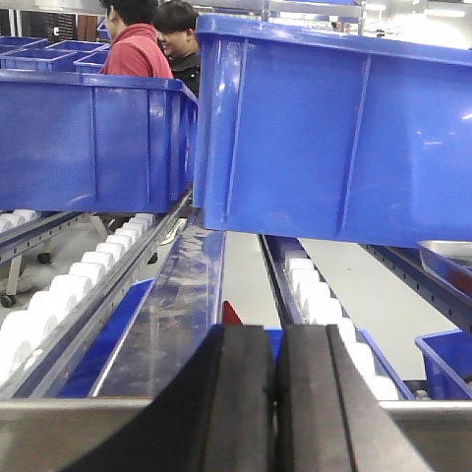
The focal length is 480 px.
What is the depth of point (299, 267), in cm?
37.7
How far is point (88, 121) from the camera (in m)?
0.614
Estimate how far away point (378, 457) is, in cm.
6.5
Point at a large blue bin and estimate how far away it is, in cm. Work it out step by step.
Position in the image: (347, 138)
Edge pixels: (383, 244), (404, 42)
Size in the image = √((404 − 383)² + (244 − 42)²) = 203 px
Actual size ≈ 17.3 cm
Depth = focal length × actual size ÷ size in the image = 480 × 17.3 ÷ 203 = 40.9 cm
